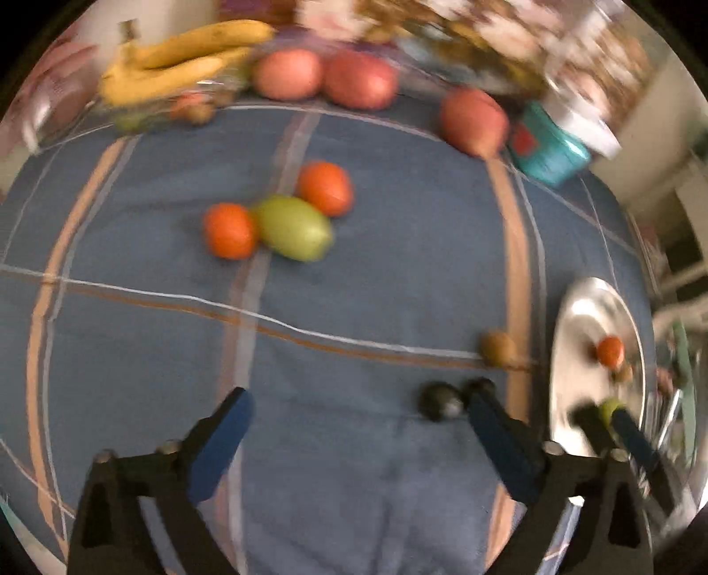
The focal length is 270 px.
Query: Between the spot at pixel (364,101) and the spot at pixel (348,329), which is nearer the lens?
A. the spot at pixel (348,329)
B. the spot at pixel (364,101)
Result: A
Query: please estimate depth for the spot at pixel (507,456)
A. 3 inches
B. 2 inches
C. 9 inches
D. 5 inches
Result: A
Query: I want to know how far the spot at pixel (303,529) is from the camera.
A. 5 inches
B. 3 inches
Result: A
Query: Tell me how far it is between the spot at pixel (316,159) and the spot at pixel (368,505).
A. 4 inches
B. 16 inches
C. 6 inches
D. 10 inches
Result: D
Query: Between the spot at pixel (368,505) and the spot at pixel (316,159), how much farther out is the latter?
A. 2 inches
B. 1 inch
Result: A
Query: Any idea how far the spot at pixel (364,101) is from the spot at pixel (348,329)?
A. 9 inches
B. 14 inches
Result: A
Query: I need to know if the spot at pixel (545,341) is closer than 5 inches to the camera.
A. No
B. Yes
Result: A
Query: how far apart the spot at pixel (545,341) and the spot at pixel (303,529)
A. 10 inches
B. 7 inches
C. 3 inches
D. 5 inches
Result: A
